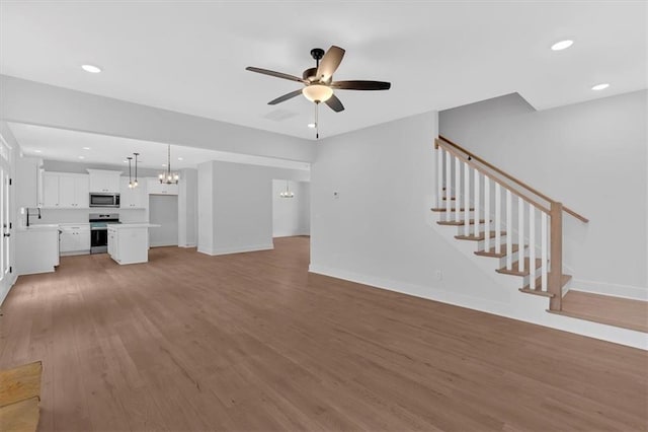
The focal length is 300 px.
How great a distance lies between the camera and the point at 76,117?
3.58 m

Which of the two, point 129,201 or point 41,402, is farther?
point 129,201

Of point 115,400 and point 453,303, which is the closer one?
point 115,400

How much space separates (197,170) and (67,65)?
23.0ft

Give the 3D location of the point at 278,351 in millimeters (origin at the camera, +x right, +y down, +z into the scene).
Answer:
(-420, 1259, 2811)

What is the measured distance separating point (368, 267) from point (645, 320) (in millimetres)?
3358

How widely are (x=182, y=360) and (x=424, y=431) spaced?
2022mm

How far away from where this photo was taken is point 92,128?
3713 mm

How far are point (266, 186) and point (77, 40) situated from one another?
7435mm

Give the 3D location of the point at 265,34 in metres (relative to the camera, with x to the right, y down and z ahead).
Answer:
(-0.48, -1.48, 2.48)

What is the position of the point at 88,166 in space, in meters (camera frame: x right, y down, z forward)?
(-7.19, -1.50, 9.22)

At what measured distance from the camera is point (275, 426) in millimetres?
1846

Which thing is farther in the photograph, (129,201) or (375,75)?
(129,201)

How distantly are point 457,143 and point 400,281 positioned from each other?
259cm

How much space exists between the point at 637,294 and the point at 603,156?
5.82 ft

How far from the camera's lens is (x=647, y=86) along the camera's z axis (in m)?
3.57

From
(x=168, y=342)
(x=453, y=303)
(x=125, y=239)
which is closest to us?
(x=168, y=342)

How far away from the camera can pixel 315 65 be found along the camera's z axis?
3.01 m

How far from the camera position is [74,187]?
873 centimetres

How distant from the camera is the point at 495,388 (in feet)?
7.26

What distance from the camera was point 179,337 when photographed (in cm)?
312

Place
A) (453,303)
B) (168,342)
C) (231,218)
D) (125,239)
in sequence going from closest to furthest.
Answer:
(168,342)
(453,303)
(125,239)
(231,218)

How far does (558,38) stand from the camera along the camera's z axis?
250 centimetres
